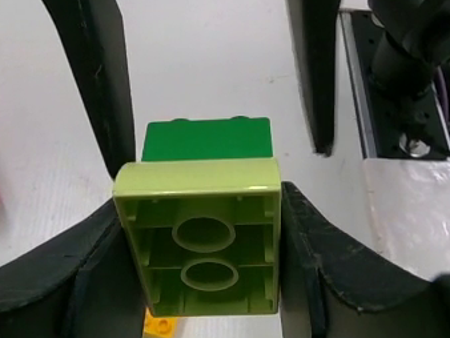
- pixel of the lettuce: no lettuce in view
